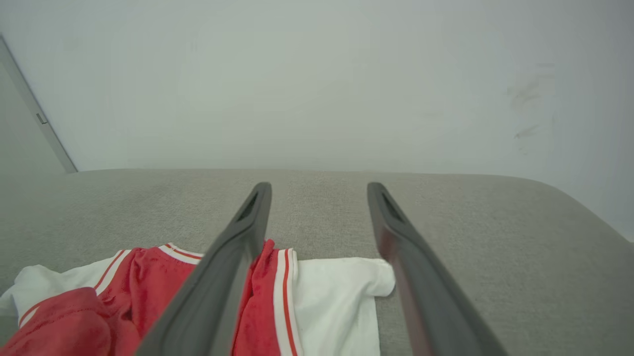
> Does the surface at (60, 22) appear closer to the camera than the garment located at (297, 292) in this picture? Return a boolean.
false
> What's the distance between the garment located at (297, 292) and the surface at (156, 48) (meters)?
0.668
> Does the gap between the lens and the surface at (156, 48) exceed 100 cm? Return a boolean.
false
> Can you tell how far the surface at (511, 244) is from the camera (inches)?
10.6
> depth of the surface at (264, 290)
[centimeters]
21.4
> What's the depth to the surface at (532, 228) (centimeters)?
29.1
